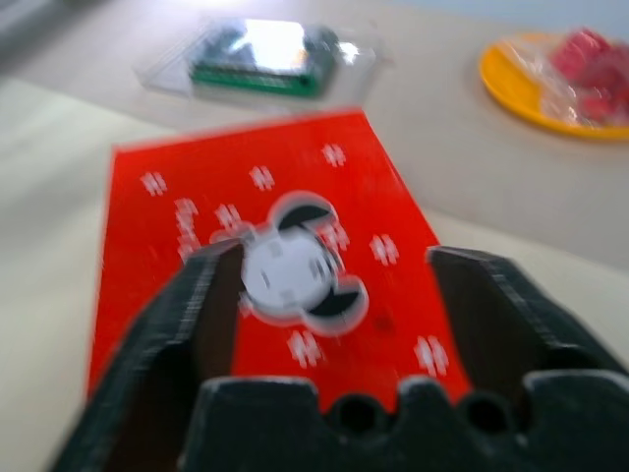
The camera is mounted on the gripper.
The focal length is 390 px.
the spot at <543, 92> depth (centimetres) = 37.8
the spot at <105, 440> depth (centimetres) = 5.1
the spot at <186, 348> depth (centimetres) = 6.2
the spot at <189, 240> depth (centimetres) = 19.1
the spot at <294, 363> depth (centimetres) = 15.3
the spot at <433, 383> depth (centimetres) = 5.8
